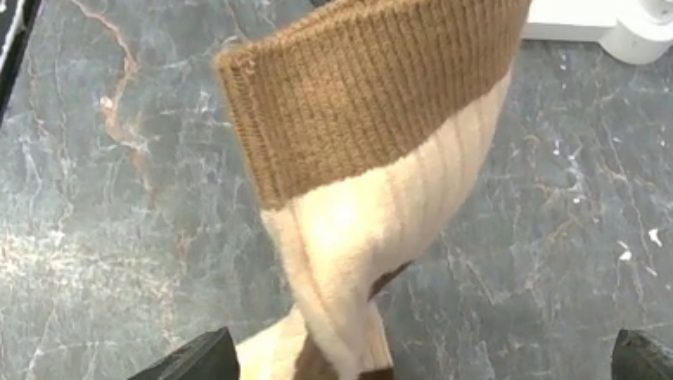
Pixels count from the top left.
point (x=284, y=14) depth (from camera) = 0.436 m.
point (x=63, y=85) depth estimate = 0.394 m.
point (x=469, y=354) depth value = 0.369 m.
depth at point (x=582, y=9) = 0.450 m.
camera-to-point (x=573, y=297) distance = 0.392 m.
point (x=551, y=132) distance from viewpoint = 0.434 m.
3D distance between point (x=469, y=354) and point (x=582, y=9) = 0.225 m.
